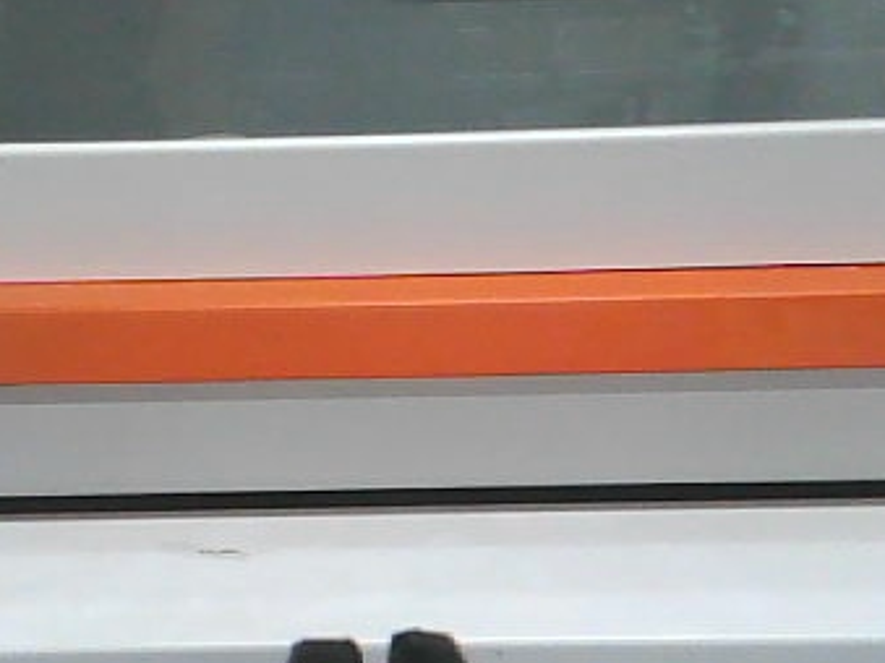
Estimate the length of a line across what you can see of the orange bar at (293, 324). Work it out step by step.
True size ≈ 2.7 cm
Edge pixels: (293, 279), (295, 376)
Size in the image = √((295 - 293)² + (376 - 279)²) = 97 px
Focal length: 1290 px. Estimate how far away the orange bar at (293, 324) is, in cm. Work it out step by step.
Depth = focal length · true size / size in the image = 1290 · 2.7 / 97 = 35.9 cm
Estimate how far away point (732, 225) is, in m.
0.349
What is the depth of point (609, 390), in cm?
36.0
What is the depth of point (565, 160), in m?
0.343
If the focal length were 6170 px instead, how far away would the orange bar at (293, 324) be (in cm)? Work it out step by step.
Depth = focal length · true size / size in the image = 6170 · 2.7 / 97 = 171.7 cm
